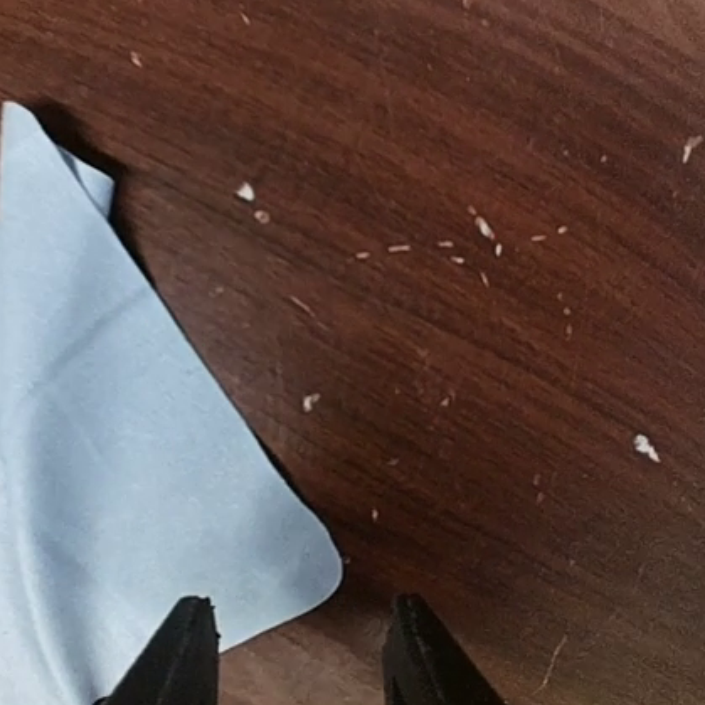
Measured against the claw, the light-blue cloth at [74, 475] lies left.
